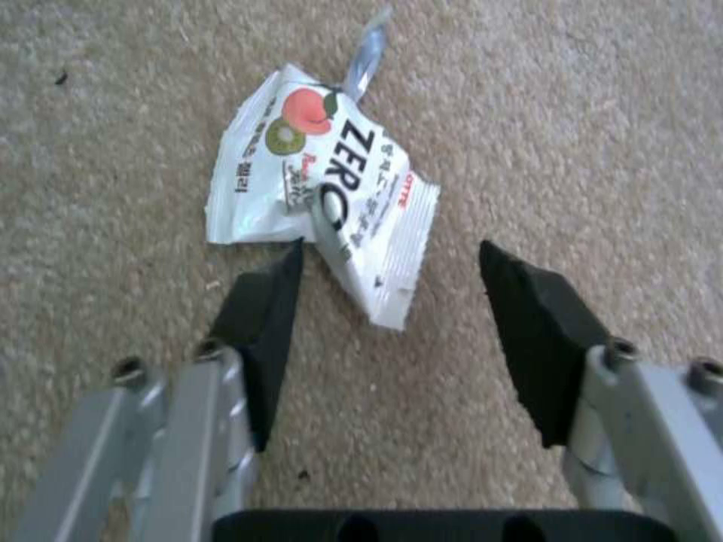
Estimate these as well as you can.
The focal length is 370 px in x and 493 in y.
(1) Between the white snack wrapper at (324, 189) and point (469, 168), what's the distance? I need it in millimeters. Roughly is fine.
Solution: 69 mm or so.
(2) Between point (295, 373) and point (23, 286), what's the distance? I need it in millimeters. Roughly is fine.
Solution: 86 mm or so.
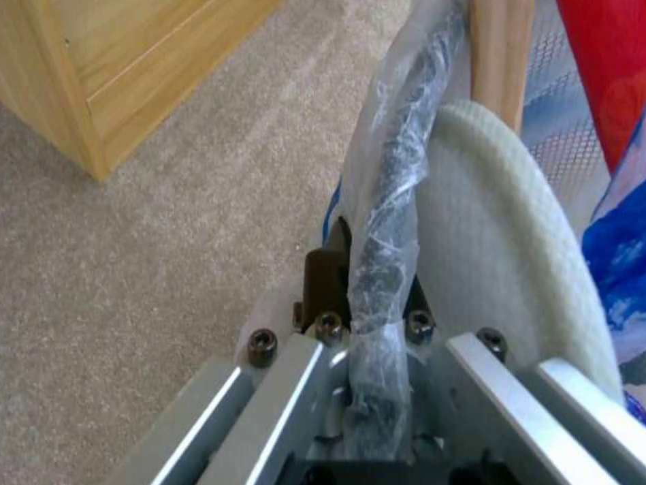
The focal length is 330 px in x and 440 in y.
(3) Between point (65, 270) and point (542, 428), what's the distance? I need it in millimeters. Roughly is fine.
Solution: 440 mm or so.
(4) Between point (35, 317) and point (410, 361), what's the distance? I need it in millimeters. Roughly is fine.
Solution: 399 mm or so.
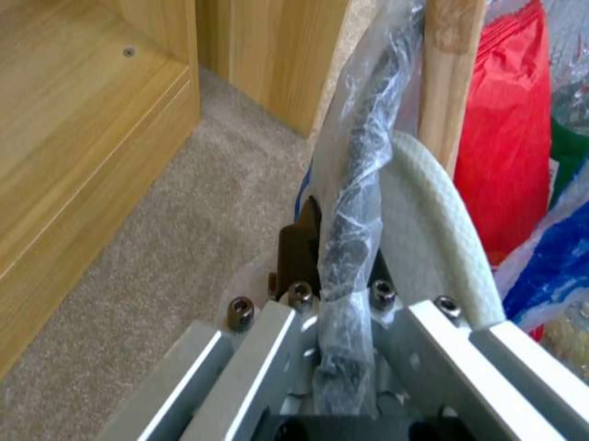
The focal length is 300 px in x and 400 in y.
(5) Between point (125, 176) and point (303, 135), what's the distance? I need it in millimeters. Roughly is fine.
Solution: 280 mm or so.
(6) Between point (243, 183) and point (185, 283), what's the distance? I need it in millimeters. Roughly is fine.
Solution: 142 mm or so.
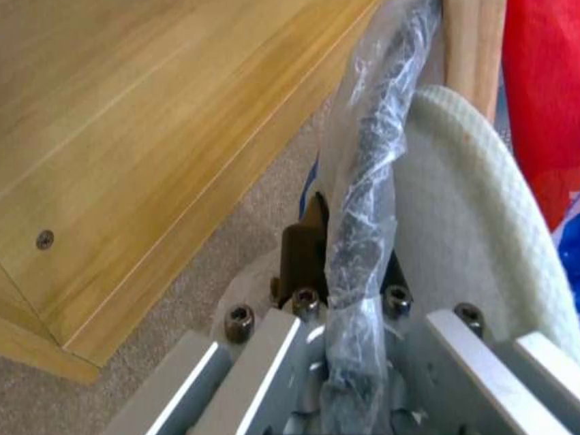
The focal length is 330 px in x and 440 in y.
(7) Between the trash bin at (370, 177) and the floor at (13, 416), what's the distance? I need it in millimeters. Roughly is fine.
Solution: 385 mm or so.
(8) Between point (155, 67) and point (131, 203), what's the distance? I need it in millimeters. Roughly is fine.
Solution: 128 mm or so.
